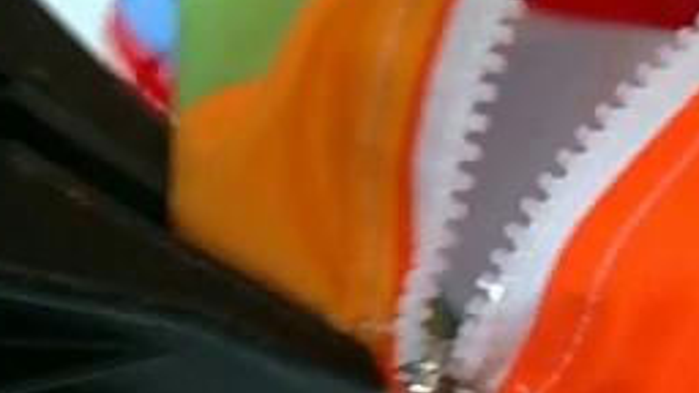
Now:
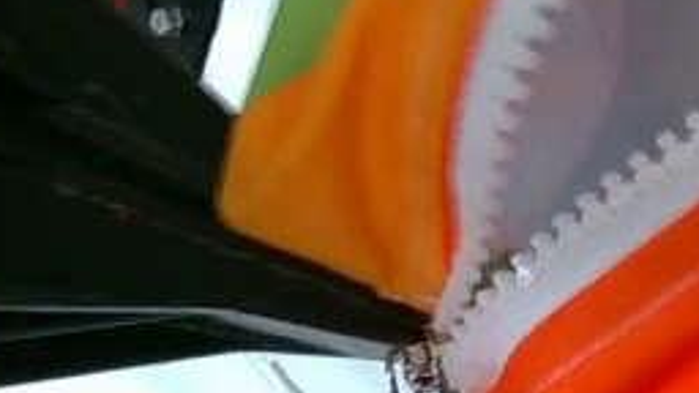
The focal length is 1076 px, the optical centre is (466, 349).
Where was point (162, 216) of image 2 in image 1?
moved
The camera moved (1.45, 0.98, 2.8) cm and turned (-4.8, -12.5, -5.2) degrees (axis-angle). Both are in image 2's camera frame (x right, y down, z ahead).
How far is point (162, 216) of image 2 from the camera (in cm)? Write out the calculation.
Same point in image 1: it moved, so can't triangulate
Depth by eye ≈ 12.5 cm
